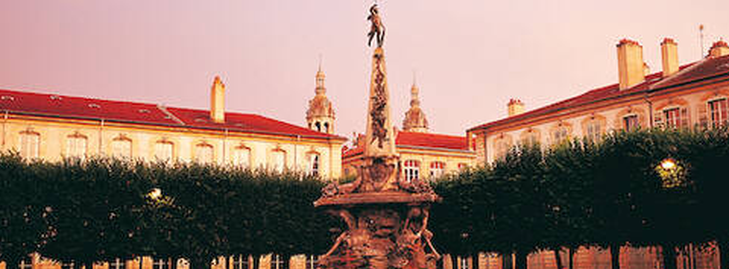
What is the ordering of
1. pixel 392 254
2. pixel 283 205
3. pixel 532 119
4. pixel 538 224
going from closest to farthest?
1. pixel 392 254
2. pixel 538 224
3. pixel 283 205
4. pixel 532 119

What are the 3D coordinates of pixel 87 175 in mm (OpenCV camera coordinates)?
(-11523, 1719, 33118)

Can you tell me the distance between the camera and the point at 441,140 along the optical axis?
224 ft

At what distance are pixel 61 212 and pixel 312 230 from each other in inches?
443

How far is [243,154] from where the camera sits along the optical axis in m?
48.6

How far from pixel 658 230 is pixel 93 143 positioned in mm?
31047

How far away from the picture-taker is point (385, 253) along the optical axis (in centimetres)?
1838

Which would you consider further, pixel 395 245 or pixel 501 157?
pixel 501 157

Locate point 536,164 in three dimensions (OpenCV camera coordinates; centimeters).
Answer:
(719, 127, 3202)

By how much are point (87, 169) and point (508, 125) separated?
23.8 metres

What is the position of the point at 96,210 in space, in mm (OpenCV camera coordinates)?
(-11102, 3162, 32942)

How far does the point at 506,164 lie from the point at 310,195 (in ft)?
33.2

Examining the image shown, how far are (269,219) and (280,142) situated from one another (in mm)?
13961

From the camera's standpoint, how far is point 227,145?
48199mm

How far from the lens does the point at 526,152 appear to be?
32705 millimetres

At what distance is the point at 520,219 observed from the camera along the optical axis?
105 feet

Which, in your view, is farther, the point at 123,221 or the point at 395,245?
the point at 123,221

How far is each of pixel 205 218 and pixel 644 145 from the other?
18.9 m

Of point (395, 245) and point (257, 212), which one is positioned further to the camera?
point (257, 212)

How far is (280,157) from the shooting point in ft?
164

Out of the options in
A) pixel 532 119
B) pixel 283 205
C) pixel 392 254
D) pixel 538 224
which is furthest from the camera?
pixel 532 119

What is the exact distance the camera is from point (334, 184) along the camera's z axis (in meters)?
19.6

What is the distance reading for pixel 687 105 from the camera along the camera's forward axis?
37.0 m
